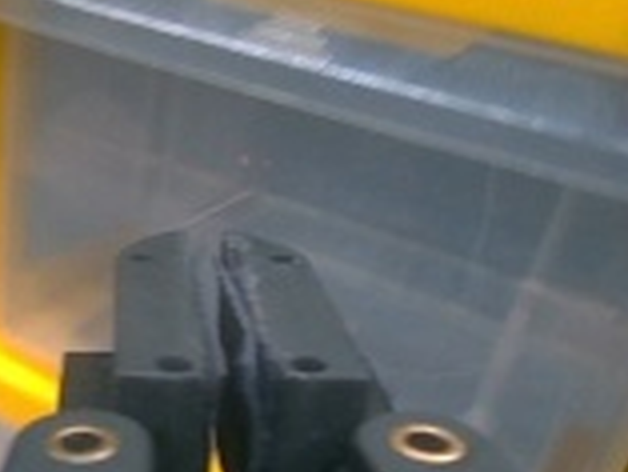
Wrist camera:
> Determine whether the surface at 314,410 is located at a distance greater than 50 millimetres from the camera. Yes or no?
yes
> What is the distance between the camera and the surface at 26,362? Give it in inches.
approx. 6.7 inches
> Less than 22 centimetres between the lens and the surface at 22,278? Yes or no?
yes
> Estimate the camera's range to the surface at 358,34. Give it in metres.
approx. 0.123 metres
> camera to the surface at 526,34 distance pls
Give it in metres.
approx. 0.109 metres
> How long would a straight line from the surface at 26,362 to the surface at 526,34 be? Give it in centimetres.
approx. 11.3 centimetres
